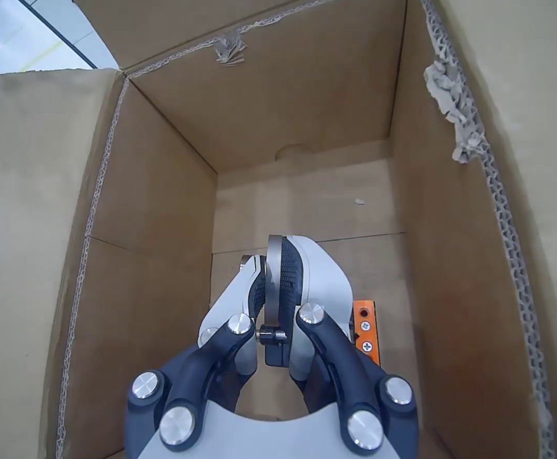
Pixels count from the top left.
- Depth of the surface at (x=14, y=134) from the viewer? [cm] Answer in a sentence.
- The camera sees the surface at (x=14, y=134) at a depth of 17.9 centimetres.
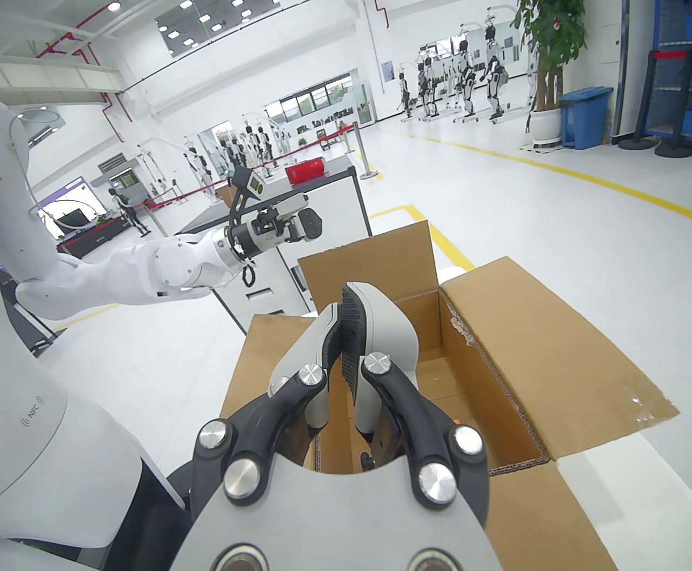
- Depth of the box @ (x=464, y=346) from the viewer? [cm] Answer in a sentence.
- The camera sees the box @ (x=464, y=346) at a depth of 40.2 centimetres.
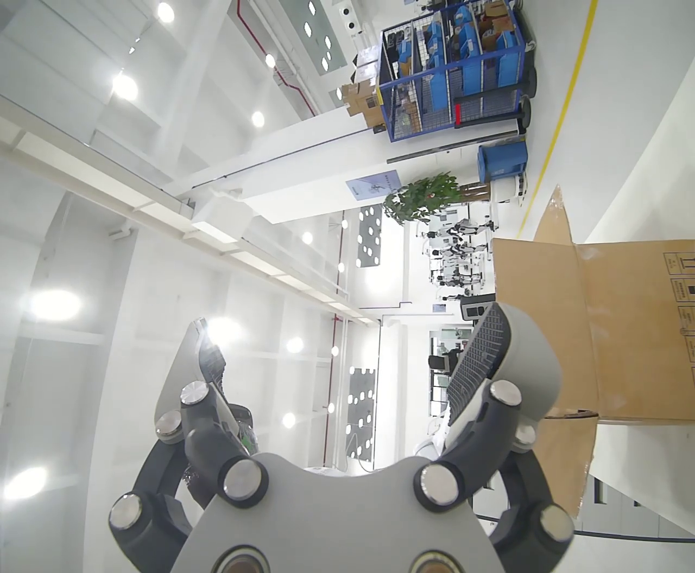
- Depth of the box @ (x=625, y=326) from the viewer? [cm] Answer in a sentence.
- The camera sees the box @ (x=625, y=326) at a depth of 31.5 centimetres.
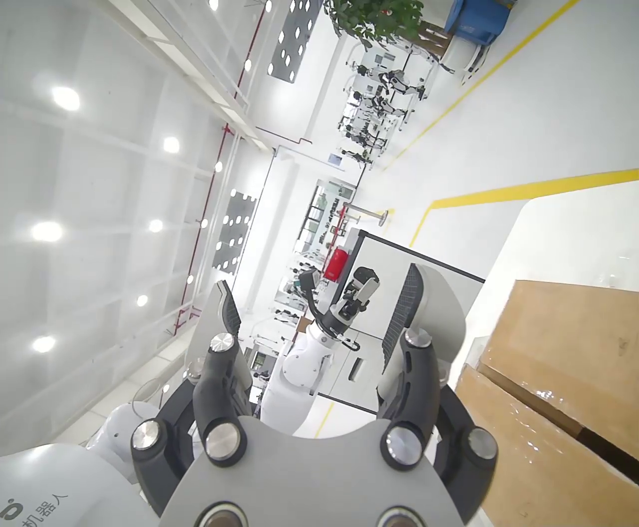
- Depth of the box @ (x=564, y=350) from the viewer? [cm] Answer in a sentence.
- The camera sees the box @ (x=564, y=350) at a depth of 22.1 centimetres.
